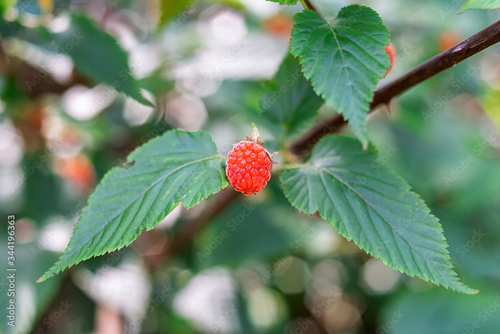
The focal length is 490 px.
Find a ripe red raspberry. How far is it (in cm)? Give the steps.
Position in the image: (249, 165)
Edges: (246, 194), (254, 127)
Apparent size = √((254 − 246)² + (194 − 127)²) = 67 px
Physical size ≈ 2.0 cm
Distance from the camera = focal length × physical size / apparent size = 490 × 2.0 / 67 = 14.6 cm
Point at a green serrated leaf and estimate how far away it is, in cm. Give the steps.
Position in the image: (371, 209)
Edges: (310, 159), (476, 291)
Apparent size = √((476 − 310)² + (291 − 159)²) = 212 px
Physical size ≈ 6.3 cm
Distance from the camera = focal length × physical size / apparent size = 490 × 6.3 / 212 = 14.6 cm
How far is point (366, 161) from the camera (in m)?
0.15
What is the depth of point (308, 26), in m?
0.14
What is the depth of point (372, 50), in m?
0.13
